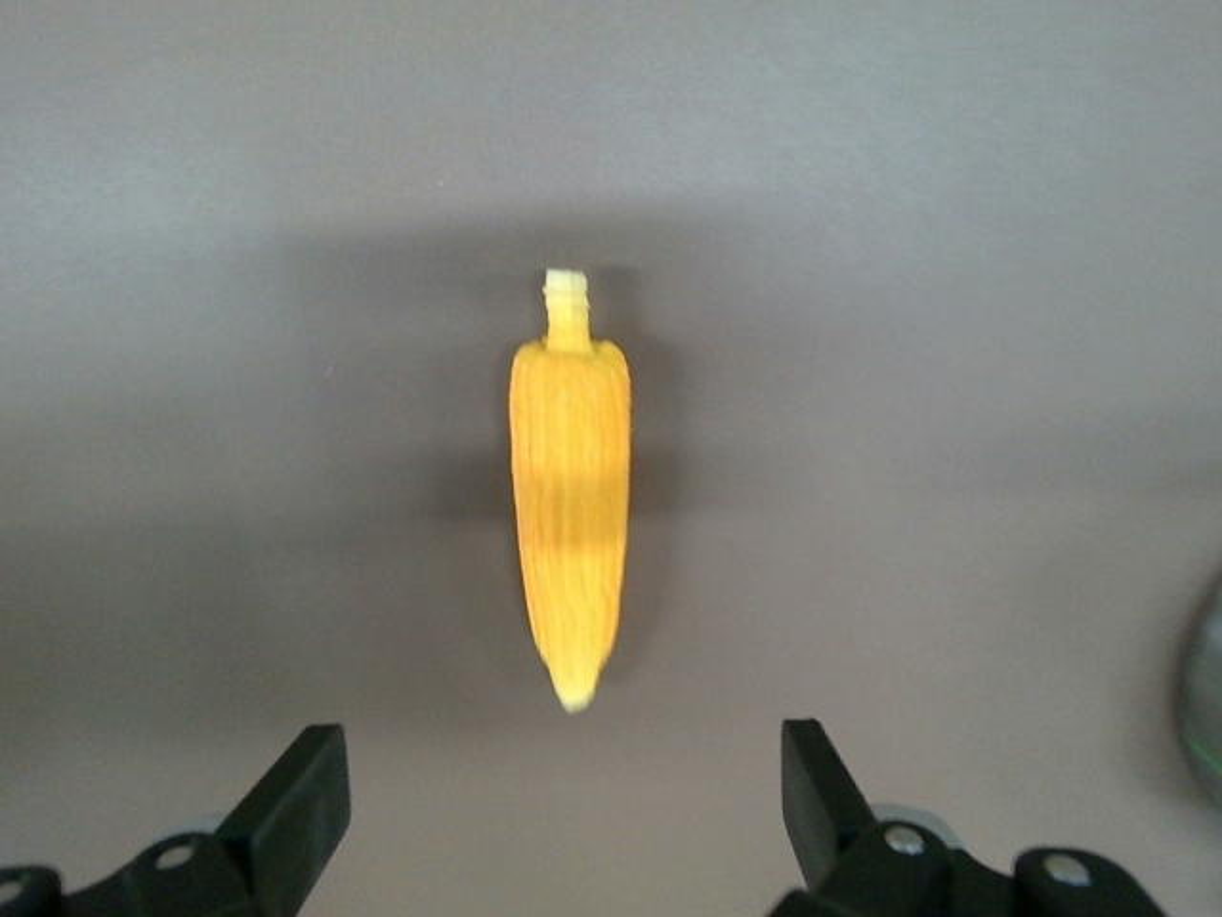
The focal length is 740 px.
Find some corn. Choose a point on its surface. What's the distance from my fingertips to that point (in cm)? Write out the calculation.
Where the fingertips would meet: pixel (566, 730), depth ≈ 16.4 cm
Corn: pixel (569, 390), depth ≈ 29.6 cm
Ahead = object depth - fingertip depth = 29.6 - 16.4 = 13.2 cm
Right of the fingertips ≈ -0.7 cm
Down from the fingertips ≈ -8.8 cm
Total distance = √(ahead² + right² + down²) = √(13.2² + (-0.7)² + (-8.8)²) = 15.9 cm
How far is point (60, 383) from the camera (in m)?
0.355
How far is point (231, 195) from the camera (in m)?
0.319
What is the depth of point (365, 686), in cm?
40.1
